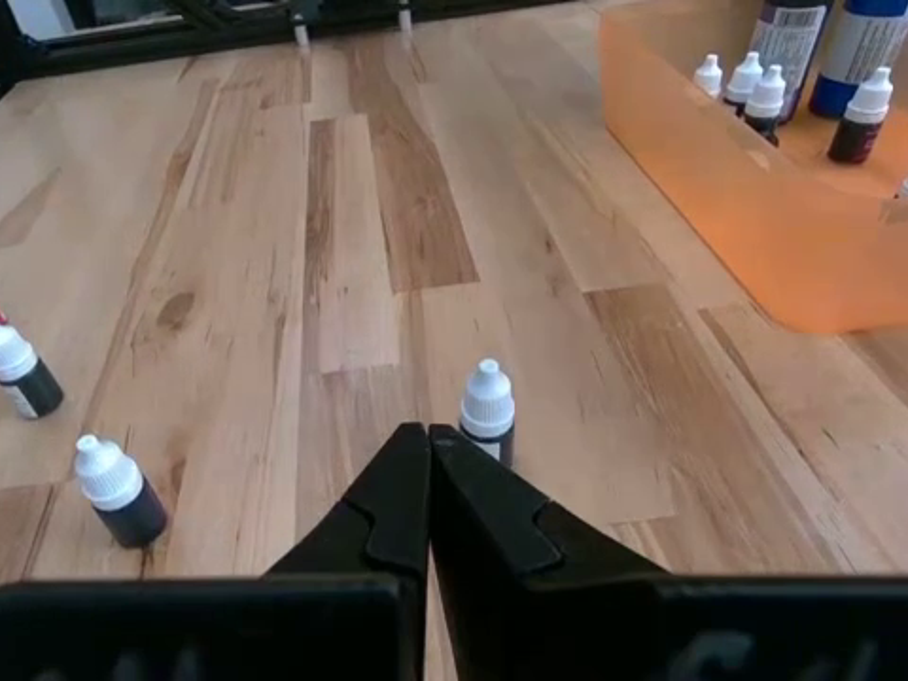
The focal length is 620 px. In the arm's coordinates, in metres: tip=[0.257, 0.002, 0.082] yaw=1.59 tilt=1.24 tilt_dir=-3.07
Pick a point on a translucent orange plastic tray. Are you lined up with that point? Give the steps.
Translucent orange plastic tray: pixel (844, 256)
Where the gripper would land if it went straight down: (453, 677)
Offset right in the image ≈ 0.159 m
Offset up in the image ≈ 0.124 m
Image right, in the arm's axes = (cos(yaw), sin(yaw)) = (cos(1.59), sin(1.59)) = (-0.019, 1.000)
Image up, in the arm's axes = (-sin(yaw), cos(yaw)) = (-1.000, -0.019)
Move = offset right × image right + offset up × image up = 0.159 × (-0.019, 1.000) + 0.124 × (-1.000, -0.019) = (-0.127, 0.157) m
New position = tip + move = (0.257, 0.002) + (-0.127, 0.157) = (0.130, 0.159) m
Length of the move = √((-0.127)² + 0.157²) = 0.202 m
Lined up (within 0.02 m)? 0.202 ≥ 0.02, so no
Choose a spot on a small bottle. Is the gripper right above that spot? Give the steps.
Small bottle: pixel (19, 371)
Where the gripper would land if it went straight down: (453, 677)
Offset right in the image ≈ -0.164 m
Offset up in the image ≈ 0.113 m
Image right, in the arm's axes = (cos(yaw), sin(yaw)) = (cos(1.59), sin(1.59)) = (-0.019, 1.000)
Image up, in the arm's axes = (-sin(yaw), cos(yaw)) = (-1.000, -0.019)
Move = offset right × image right + offset up × image up = -0.164 × (-0.019, 1.000) + 0.113 × (-1.000, -0.019) = (-0.110, -0.166) m
New position = tip + move = (0.257, 0.002) + (-0.110, -0.166) = (0.147, -0.164) m
Length of the move = √((-0.110)² + (-0.166)²) = 0.199 m
Lined up (within 0.02 m)? 0.199 ≥ 0.02, so no
